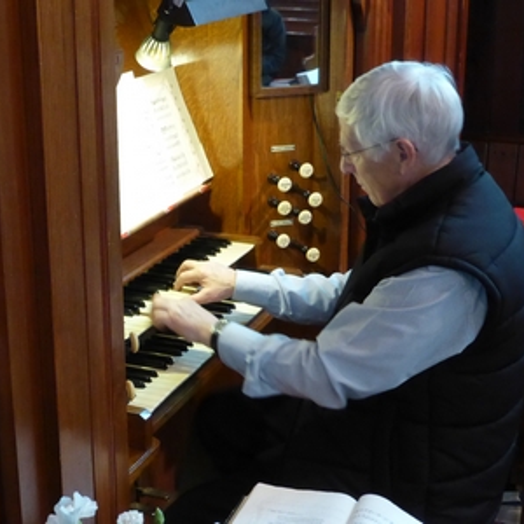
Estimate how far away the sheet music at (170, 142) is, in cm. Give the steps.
Opposite edges: (127, 72), (133, 233)
True size ≈ 35.2 cm
Apparent size = √((133 - 127)² + (233 - 72)²) = 161 px
Focal length ≈ 1020 px
Depth = focal length · true size / apparent size = 1020 · 35.2 / 161 = 223.0 cm
